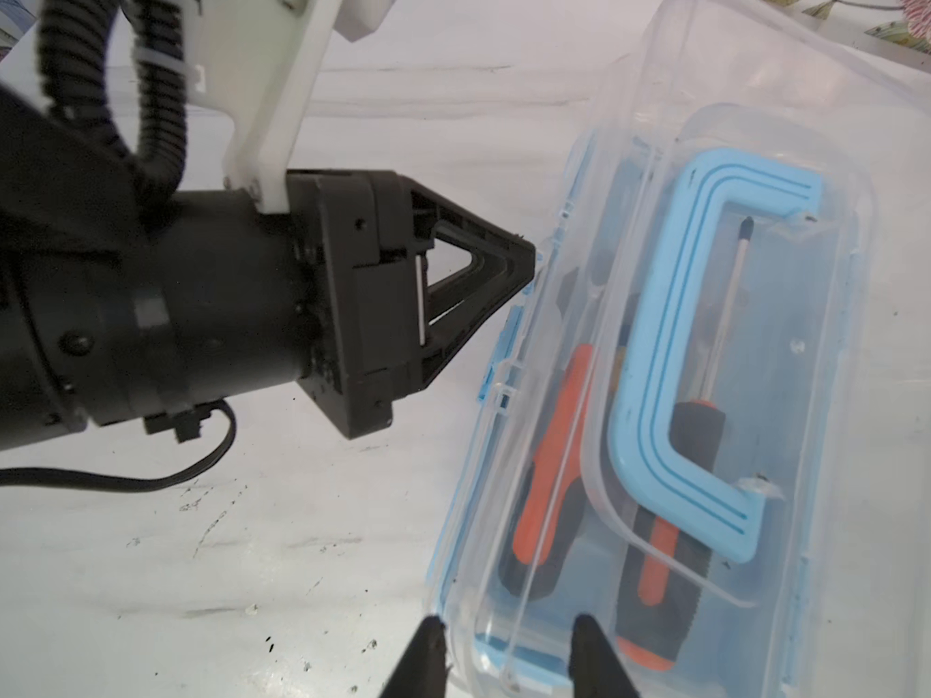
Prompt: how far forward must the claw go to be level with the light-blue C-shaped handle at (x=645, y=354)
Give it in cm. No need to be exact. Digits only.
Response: 7

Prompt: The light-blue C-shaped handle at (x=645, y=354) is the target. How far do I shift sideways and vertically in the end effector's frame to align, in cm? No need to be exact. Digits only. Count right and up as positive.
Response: [4, 3]

